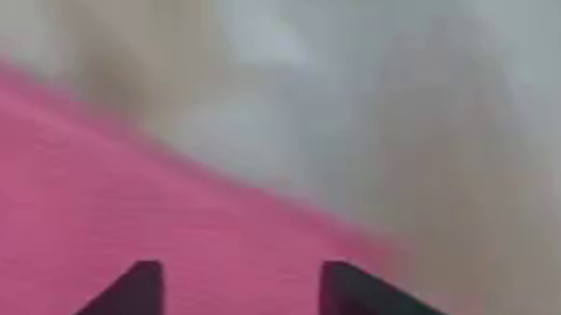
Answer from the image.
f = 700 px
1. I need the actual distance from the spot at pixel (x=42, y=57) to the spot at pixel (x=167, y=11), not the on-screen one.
approx 29 mm
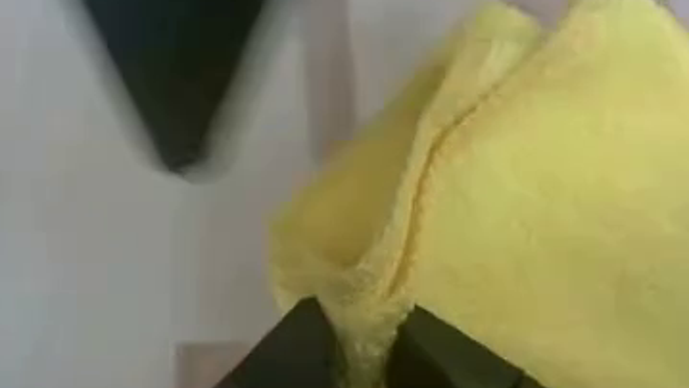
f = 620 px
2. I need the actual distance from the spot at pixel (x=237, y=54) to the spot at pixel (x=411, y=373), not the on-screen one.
approx 56 mm
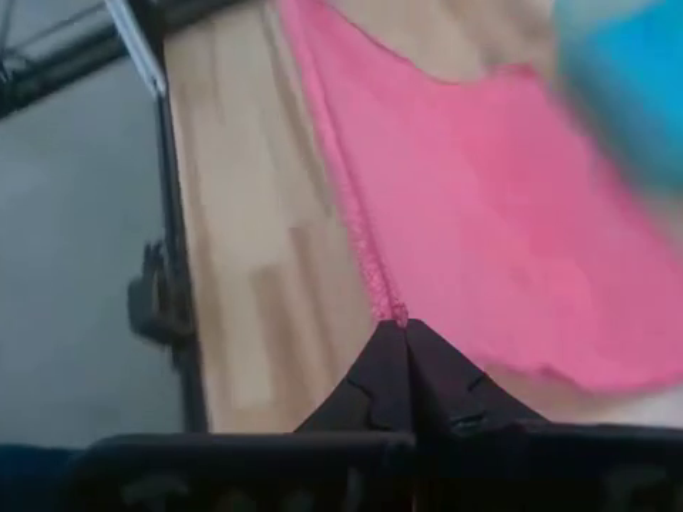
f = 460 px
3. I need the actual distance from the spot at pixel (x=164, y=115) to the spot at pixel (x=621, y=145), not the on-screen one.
approx 468 mm
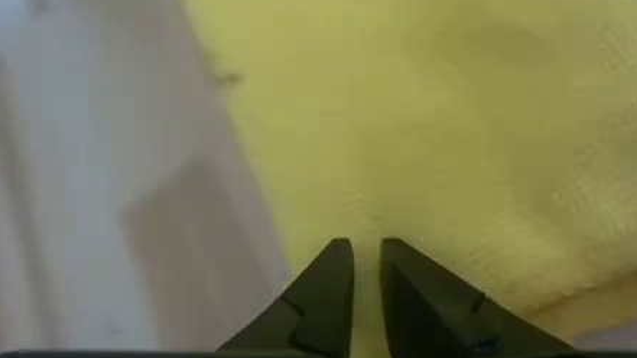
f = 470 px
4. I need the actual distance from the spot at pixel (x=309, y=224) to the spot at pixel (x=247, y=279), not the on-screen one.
approx 27 mm
